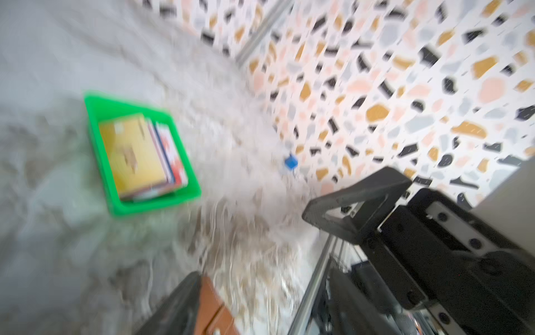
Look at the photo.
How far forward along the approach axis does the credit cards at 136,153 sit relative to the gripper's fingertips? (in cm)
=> It's 14 cm.
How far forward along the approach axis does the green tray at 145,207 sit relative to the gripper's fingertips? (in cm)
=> It's 10 cm.
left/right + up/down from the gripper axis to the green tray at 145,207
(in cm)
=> Aligning the claw with the green tray at 145,207 in the gripper frame takes 13 cm left and 3 cm down.
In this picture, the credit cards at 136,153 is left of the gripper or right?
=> Left!
